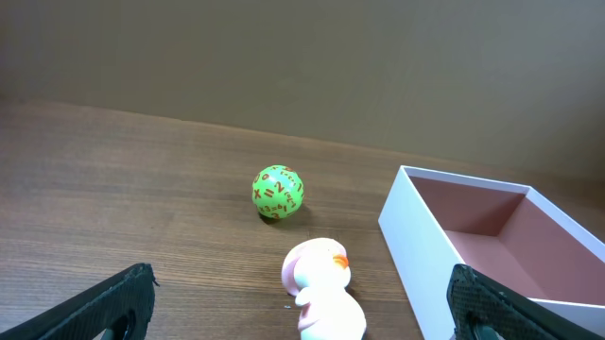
How far away is the green ball from the hand's fingertips? About 0.259 metres
distance left right from fingers to the pink hat? Right by 0.014 metres
The pink hat: still ahead of the fingertips after they advance 0.12 metres in the direction they face? Yes
